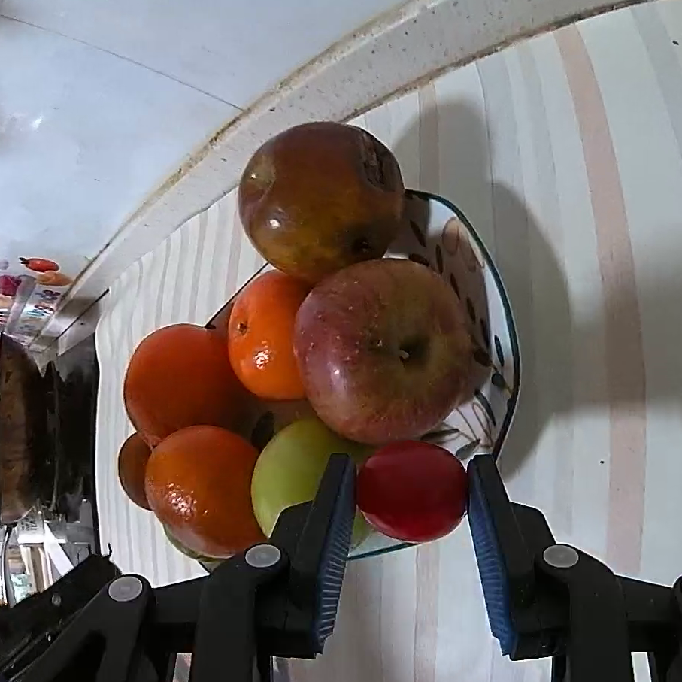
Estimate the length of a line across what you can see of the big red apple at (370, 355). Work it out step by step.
Physical size ≈ 5.8 cm
Edges: (299, 372), (468, 332)
Size in pixels = √((468 - 299)² + (372 - 332)²) = 174 px
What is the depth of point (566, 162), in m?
0.17
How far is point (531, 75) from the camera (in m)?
0.19
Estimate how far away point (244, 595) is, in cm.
6.5
